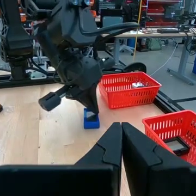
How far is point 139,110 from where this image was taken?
17.69 inches

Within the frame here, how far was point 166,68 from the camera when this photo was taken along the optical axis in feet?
10.282

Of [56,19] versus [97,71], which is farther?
[97,71]

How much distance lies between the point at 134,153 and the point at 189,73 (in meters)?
3.273

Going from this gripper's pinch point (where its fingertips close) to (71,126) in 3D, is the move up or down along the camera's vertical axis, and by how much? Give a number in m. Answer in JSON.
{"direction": "down", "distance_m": 0.044}

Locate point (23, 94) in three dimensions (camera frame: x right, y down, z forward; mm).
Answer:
(-223, -12, 535)

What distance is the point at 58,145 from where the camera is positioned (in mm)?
341

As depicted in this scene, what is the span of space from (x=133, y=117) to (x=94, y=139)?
0.120 metres

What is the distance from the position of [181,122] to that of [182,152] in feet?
0.222

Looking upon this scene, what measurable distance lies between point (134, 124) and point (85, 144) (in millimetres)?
126

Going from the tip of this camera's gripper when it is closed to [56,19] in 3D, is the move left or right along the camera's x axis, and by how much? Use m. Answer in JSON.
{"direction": "left", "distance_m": 0.081}

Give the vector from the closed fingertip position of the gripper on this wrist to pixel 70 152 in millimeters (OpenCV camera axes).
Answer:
(-65, 80, 216)

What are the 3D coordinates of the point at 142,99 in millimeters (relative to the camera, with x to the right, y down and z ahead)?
(117, 4, 457)

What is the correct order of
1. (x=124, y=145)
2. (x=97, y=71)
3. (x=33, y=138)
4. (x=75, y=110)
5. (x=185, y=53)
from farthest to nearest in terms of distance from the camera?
1. (x=185, y=53)
2. (x=75, y=110)
3. (x=33, y=138)
4. (x=97, y=71)
5. (x=124, y=145)

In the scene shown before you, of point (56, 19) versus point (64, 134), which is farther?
point (64, 134)

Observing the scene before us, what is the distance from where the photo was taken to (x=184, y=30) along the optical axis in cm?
230.1

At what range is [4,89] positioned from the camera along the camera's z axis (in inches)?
22.11

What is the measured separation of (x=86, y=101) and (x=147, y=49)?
381.4cm

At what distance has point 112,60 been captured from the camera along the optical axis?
0.397 m

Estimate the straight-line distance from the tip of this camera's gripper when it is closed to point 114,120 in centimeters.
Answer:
30.8

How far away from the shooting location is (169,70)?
2.938 meters

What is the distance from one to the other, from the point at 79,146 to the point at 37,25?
23.4cm

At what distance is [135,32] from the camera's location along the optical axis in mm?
2070

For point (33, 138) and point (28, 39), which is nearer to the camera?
point (33, 138)

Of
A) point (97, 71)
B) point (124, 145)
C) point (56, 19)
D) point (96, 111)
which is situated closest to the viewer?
point (124, 145)

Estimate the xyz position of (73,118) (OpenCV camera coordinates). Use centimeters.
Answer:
(-5.6, 4.9, 41.9)

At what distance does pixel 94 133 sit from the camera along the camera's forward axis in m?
0.372
